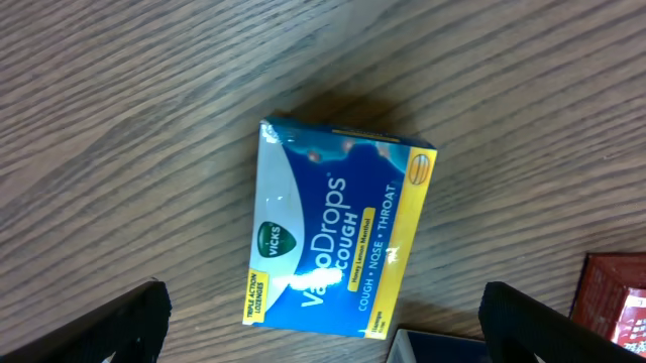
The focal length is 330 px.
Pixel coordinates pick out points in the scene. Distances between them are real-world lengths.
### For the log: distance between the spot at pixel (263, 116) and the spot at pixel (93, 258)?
~14.2 cm

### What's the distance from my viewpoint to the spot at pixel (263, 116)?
~17.1 cm

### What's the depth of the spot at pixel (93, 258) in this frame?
~20.1 cm

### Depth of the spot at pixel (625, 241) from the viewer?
~19.1 cm

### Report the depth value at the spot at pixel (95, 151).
~17.9 cm

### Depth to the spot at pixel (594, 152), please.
~17.4 cm

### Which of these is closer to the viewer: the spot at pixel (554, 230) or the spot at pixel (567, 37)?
the spot at pixel (567, 37)

